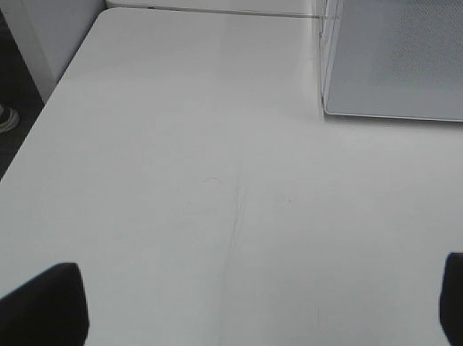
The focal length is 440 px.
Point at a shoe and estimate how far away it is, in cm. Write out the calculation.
Pixel: (3, 120)
Edge pixels: (1, 105), (1, 132)
Size in pixels = 132 − 105 = 27 px
Actual size ≈ 10.8 cm
Distance = focal length × actual size ÷ size in pixels = 440 × 10.8 ÷ 27 = 176.0 cm
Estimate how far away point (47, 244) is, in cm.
41.3
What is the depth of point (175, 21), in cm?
68.5
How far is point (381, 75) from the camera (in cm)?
48.3
